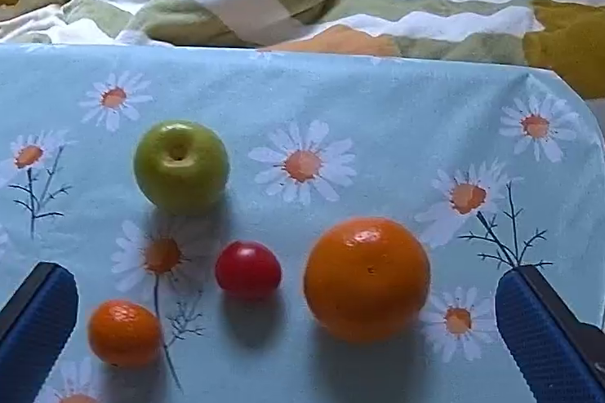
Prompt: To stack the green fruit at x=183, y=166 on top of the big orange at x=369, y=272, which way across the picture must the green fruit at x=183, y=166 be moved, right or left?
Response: Right.

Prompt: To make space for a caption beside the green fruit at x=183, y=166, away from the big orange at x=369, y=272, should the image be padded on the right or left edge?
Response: Left.

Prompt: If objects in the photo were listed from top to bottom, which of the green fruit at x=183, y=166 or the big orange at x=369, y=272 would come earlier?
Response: The green fruit.

